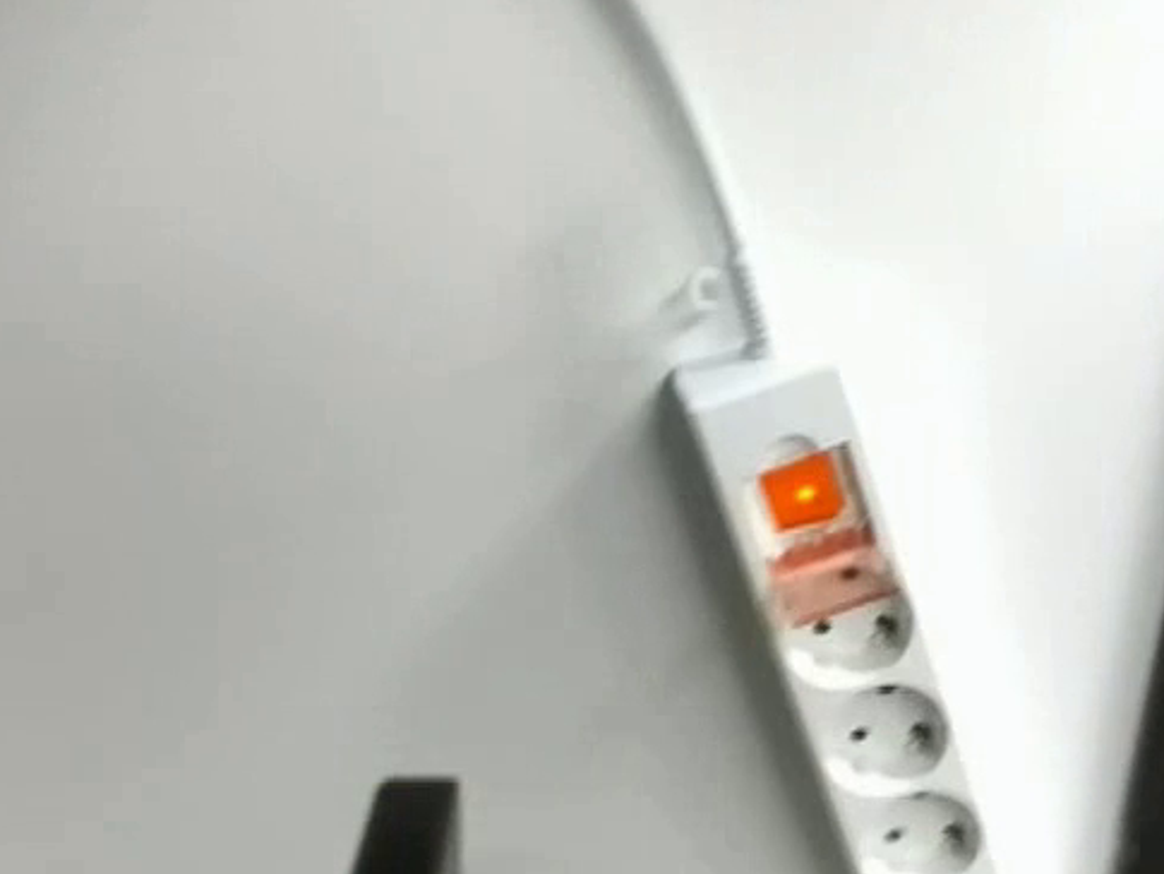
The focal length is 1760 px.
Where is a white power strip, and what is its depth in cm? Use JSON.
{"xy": [766, 416], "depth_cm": 50.8}
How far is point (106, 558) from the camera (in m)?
0.548
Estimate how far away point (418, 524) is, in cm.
55.2
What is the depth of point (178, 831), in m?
0.595
